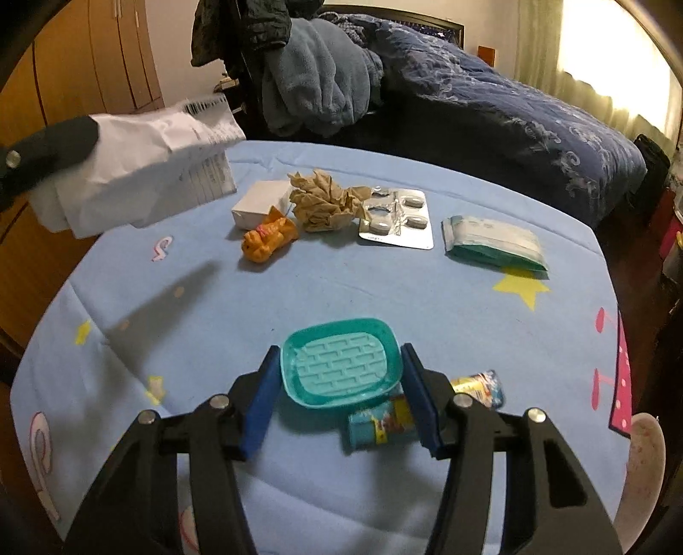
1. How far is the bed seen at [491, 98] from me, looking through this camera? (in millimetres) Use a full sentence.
The camera sees the bed seen at [491, 98] at a depth of 399 mm.
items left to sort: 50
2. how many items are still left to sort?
There are 50 items left to sort.
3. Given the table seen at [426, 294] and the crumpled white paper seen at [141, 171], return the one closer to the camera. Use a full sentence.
Of the two, the table seen at [426, 294] and the crumpled white paper seen at [141, 171], the one nearest the camera is the crumpled white paper.
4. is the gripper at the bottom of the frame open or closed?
partly open, around a teal dish
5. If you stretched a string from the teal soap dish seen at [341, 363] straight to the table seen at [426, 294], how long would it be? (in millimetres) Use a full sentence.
The estimated distance from the table seen at [426, 294] to the teal soap dish seen at [341, 363] is 74 mm.
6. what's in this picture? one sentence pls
A gripper is over a table with a light blue cloth and assorted small items on it, with another gripper at the left holding a crumpled white item and a bed in the background.
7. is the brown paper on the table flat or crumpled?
crumpled up
